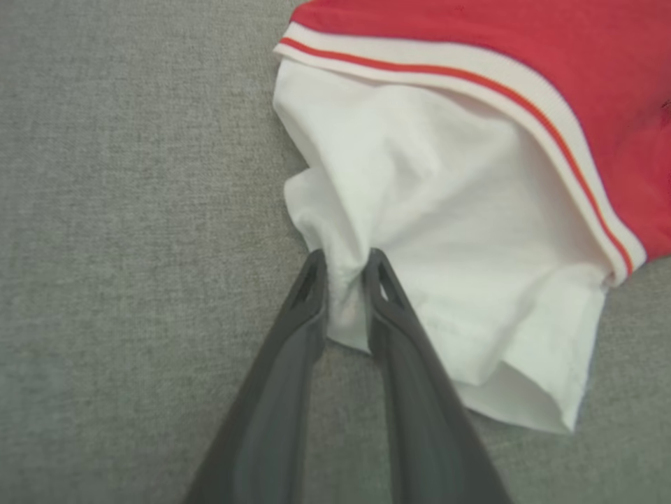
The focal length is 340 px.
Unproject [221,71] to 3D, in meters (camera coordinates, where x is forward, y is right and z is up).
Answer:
(0.134, -0.046, 0.073)

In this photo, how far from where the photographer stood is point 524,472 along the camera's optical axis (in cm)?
10.2

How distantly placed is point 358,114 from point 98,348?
0.338 ft

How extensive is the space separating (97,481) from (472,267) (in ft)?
0.382

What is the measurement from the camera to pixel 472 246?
0.364 feet

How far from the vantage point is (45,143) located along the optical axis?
0.348 ft

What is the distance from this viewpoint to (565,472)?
10.5 cm

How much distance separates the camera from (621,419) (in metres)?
0.114

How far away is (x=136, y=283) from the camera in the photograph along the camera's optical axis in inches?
3.74

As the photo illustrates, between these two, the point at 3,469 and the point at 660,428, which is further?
the point at 660,428

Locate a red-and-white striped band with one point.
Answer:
(513, 90)

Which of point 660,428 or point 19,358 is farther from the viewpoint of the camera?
point 660,428

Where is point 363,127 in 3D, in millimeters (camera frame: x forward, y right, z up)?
(110, 9, 41)

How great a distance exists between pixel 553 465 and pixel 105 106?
19.1 centimetres

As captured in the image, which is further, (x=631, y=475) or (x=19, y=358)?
(x=631, y=475)

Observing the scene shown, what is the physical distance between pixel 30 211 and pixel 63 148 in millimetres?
24

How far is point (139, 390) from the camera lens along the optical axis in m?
0.086

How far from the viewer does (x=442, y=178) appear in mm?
107
